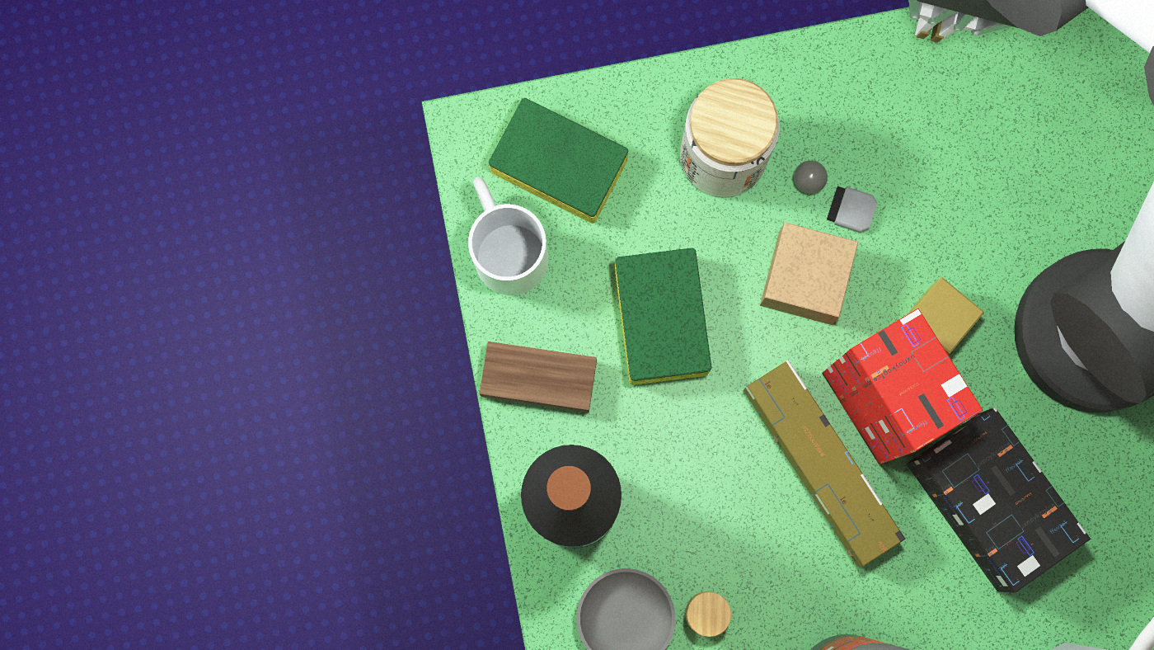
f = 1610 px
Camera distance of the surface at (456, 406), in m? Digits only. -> 2.26
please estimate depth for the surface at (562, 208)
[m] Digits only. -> 1.43
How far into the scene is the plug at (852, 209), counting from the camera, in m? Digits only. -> 1.42
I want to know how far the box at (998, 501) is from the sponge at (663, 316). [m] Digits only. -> 0.32
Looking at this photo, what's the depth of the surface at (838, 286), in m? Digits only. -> 1.37
